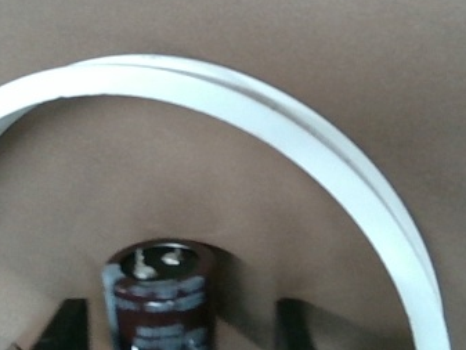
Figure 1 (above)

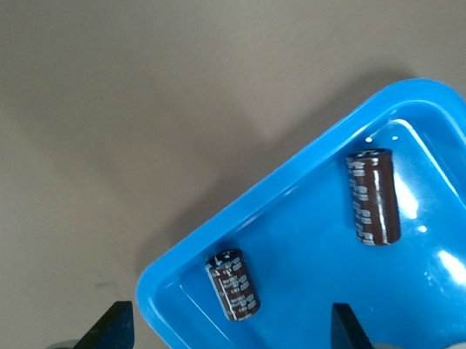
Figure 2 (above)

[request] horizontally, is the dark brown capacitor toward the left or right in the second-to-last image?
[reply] Left.
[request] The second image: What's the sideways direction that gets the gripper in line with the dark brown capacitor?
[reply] Right.
